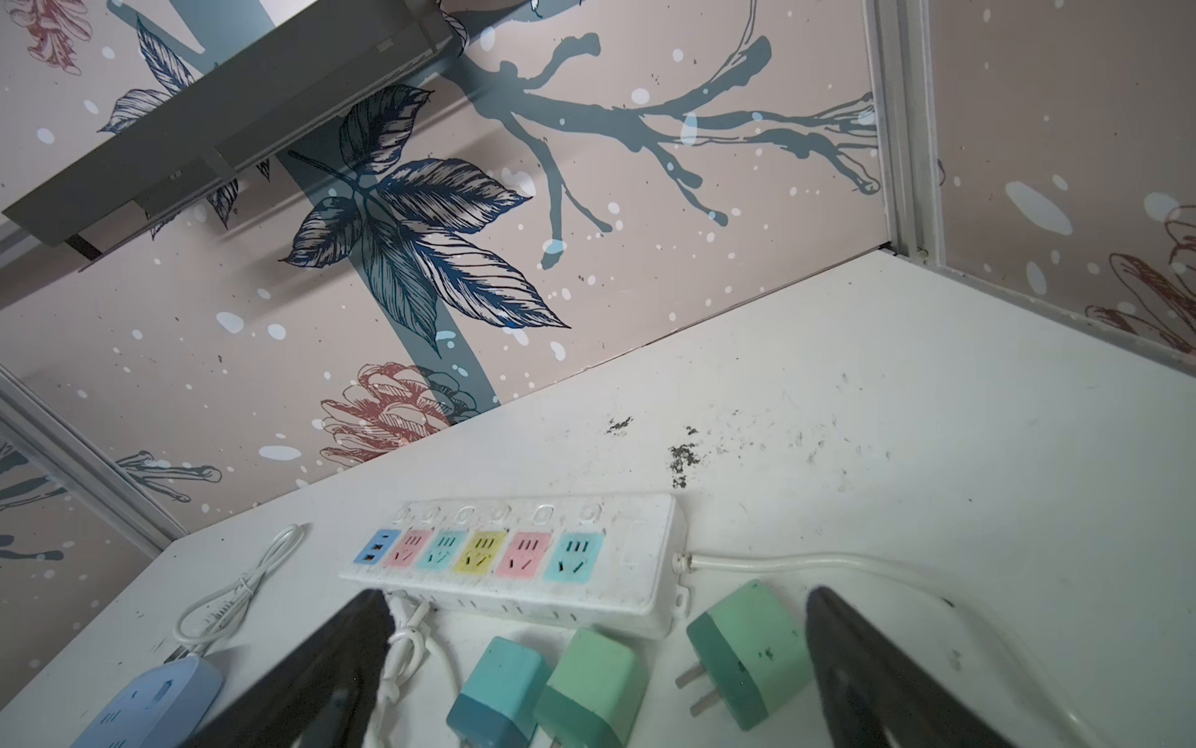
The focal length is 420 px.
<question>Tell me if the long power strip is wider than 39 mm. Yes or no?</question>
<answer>Yes</answer>
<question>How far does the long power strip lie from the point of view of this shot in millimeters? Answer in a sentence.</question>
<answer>In this image, the depth of the long power strip is roughly 291 mm.</answer>
